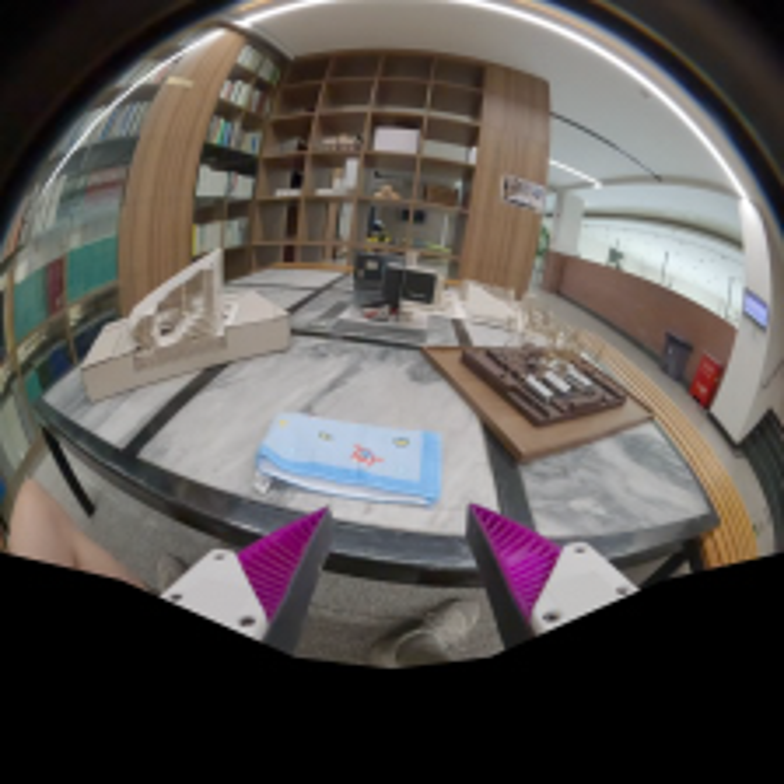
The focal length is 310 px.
Operator: What's the physical length of the light blue towel? Use centimeters. Number only.
Robot: 23.8
Operator: Which is nearer to us in this shot, the light blue towel or the brown wooden tray at 526,442?
Robot: light blue towel
